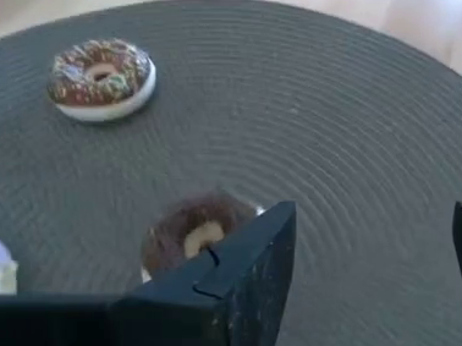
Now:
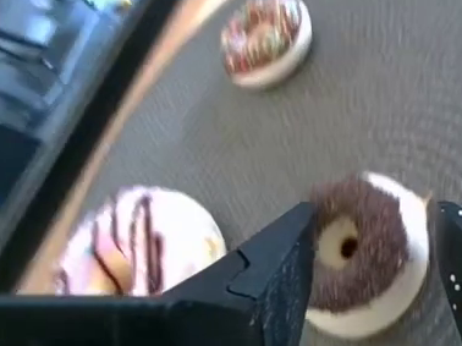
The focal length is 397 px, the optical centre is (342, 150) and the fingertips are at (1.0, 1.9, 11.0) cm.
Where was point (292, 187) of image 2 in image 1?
[112, 223]
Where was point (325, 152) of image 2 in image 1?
[155, 194]
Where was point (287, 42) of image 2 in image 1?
[133, 88]
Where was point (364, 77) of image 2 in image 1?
[199, 136]
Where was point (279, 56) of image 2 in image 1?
[122, 99]
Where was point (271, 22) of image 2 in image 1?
[118, 66]
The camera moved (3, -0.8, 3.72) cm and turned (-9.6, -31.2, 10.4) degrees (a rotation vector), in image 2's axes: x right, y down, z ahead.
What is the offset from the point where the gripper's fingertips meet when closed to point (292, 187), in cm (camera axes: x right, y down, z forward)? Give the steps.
In image 1: (112, 223)
Lens distortion: small
Corrected for the turn = (112, 223) rotated by (9.6, 31.2, -10.4) degrees = (359, 166)
Disparity in x = 359 - 292 = 67 px
Pixels from centre = 359 - 342 = 17 px
Depth = (focal length * move right - pixels from centre * move ahead) / disparity = (397 * 3 - 17 * 3.72) / 67 = (1191 - 63.24) / 67 = 1127.76 / 67 = 16.8 cm
Right of the camera = (x - centre x) * depth / focal length = (292 - 342) * 16.8 / 397 = -2.1 cm
Down from the camera = (y - centre y) * depth / focal length = (187 - 150) * 16.8 / 397 = 1.6 cm
Offset = (right, down, depth) - fingertips = (-2.1, 1.6, 16.8) - (1.0, 1.9, 11.0) = (-3.1, -0.3, 5.8) cm
Between the fingers? no
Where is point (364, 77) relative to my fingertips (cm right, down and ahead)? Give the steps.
In image 1: (199, 136)
Lens distortion: small
Corrected for the turn = (199, 136) rotated by (9.6, 31.2, -10.4) degrees = (414, 75)
Disparity in x = 414 - 364 = 50 px
Pixels from centre = 414 - 342 = 72 px
Depth = (focal length * move right - pixels from centre * move ahead) / disparity = (397 * 3 - 72 * 3.72) / 50 = (1191 - 267.84) / 50 = 923.16 / 50 = 18.5 cm
Right of the camera = (x - centre x) * depth / focal length = (364 - 342) * 18.5 / 397 = 1.0 cm
Down from the camera = (y - centre y) * depth / focal length = (77 - 150) * 18.5 / 397 = -3.4 cm
Offset = (right, down, depth) - fingertips = (1.0, -3.4, 18.5) - (1.0, 1.9, 11.0) = (0.0, -5.3, 7.5) cm
Between the fingers? no
